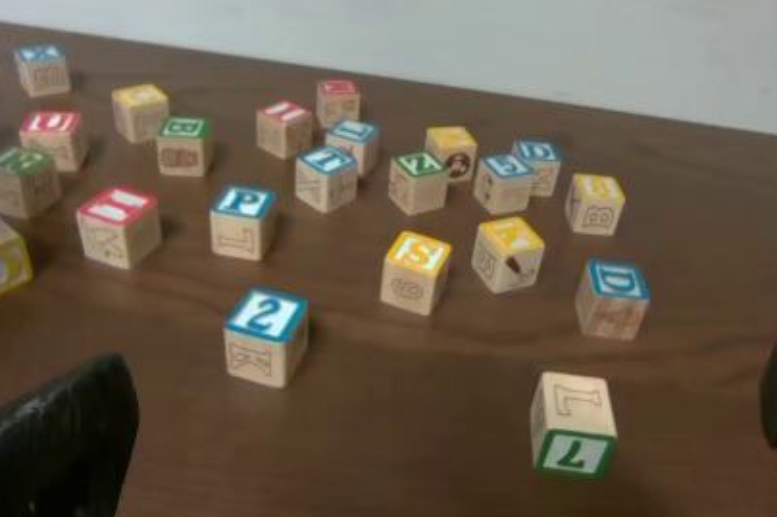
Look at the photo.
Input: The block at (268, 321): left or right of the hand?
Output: Left
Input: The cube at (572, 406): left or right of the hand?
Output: Right
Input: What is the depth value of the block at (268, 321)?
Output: 283 mm
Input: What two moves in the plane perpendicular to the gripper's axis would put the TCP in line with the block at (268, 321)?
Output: Left: 81 mm, then down: 105 mm
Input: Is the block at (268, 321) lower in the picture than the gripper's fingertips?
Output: No
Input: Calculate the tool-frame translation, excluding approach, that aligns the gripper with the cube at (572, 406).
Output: Right: 54 mm, then down: 128 mm
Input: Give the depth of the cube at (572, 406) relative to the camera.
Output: 267 mm
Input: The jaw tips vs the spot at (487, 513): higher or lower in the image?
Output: Higher
